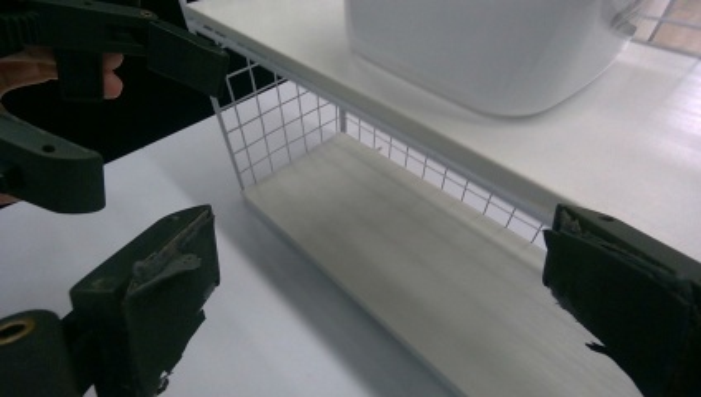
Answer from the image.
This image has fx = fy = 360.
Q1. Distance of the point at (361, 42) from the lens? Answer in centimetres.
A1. 18.3 centimetres

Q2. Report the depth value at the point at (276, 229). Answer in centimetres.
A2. 35.6 centimetres

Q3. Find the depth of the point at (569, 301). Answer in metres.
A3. 0.083 metres

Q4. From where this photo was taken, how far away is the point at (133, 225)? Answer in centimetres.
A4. 37.3 centimetres

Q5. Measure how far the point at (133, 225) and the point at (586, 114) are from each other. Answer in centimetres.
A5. 40.0 centimetres

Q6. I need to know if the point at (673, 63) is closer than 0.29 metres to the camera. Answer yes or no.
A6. yes

